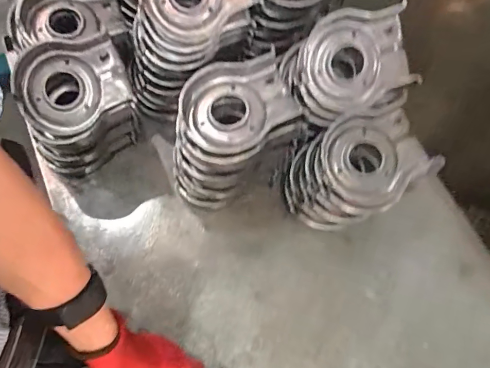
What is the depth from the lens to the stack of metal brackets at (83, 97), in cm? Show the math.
Edges: (35, 45), (92, 173)
Actual size parallel to the image plane ≈ 17.6 cm
Size in pixels = √((92 - 35)² + (173 - 45)²) = 140 px
Focal length ≈ 400 px
Distance = focal length × actual size / size in pixels = 400 × 17.6 / 140 = 50.3 cm
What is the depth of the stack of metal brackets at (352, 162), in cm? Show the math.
Edges: (288, 210), (408, 122)
Actual size parallel to the image plane ≈ 18.2 cm
Size in pixels = √((408 - 288)² + (210 - 122)²) = 149 px
Distance = focal length × actual size / size in pixels = 400 × 18.2 / 149 = 48.9 cm
